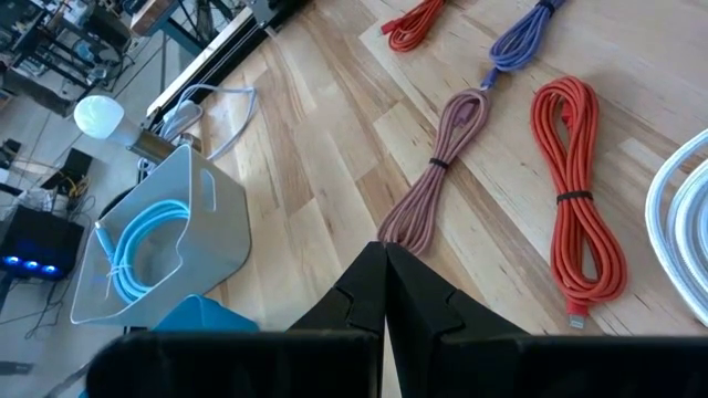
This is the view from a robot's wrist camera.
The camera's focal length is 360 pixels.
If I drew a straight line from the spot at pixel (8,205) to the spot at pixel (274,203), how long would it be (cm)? 403.8 cm
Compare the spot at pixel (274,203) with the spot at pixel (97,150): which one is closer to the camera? the spot at pixel (274,203)
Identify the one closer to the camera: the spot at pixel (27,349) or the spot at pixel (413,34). the spot at pixel (413,34)
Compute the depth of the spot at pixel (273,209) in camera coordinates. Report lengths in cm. 39.7 cm
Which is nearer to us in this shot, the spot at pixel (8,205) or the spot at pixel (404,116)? the spot at pixel (404,116)
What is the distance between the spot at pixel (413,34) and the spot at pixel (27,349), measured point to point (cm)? 370.7 cm
